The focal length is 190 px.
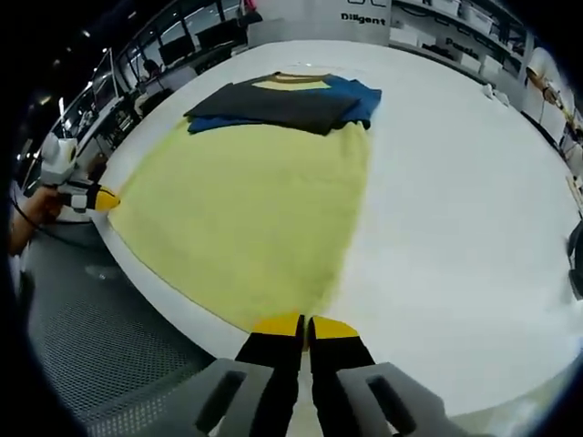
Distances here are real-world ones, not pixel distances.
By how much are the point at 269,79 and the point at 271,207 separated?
33.8cm

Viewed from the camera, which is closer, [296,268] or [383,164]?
[296,268]

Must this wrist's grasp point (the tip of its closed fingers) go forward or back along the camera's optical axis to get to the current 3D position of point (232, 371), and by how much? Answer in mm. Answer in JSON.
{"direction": "back", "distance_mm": 76}

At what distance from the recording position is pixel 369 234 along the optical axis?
0.149 meters

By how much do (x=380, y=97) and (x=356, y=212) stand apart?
0.239 m

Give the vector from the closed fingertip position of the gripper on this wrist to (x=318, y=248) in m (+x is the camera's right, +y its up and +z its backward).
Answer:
(0.001, 0.039, -0.019)

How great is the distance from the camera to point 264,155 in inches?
7.87

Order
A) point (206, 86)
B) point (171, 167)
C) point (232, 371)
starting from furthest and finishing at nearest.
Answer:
point (206, 86)
point (171, 167)
point (232, 371)

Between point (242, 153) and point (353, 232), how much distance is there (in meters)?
0.154

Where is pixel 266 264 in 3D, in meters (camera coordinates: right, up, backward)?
(-0.027, -0.028, -0.144)

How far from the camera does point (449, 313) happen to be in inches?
4.31

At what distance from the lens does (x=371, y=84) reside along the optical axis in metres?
0.282

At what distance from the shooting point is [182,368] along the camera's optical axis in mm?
110

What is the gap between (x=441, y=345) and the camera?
0.099m

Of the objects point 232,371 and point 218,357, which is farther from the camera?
point 218,357

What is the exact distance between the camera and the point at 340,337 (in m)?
0.081

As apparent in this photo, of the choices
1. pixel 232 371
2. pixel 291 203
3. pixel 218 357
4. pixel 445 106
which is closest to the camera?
pixel 232 371

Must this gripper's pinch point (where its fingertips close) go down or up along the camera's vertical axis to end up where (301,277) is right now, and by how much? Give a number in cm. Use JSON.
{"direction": "up", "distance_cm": 2.0}

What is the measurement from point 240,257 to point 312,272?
5.9 centimetres

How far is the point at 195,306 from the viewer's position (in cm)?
13.5

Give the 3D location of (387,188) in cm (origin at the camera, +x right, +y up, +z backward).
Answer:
(8.1, 3.7, -16.6)

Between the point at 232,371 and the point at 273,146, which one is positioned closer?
the point at 232,371

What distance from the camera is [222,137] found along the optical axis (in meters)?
0.228

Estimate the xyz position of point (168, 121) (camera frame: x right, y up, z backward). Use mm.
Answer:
(-317, 253, -319)

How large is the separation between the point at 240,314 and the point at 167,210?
149mm

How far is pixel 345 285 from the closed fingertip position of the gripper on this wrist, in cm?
2.5

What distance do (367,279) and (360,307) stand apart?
21 mm
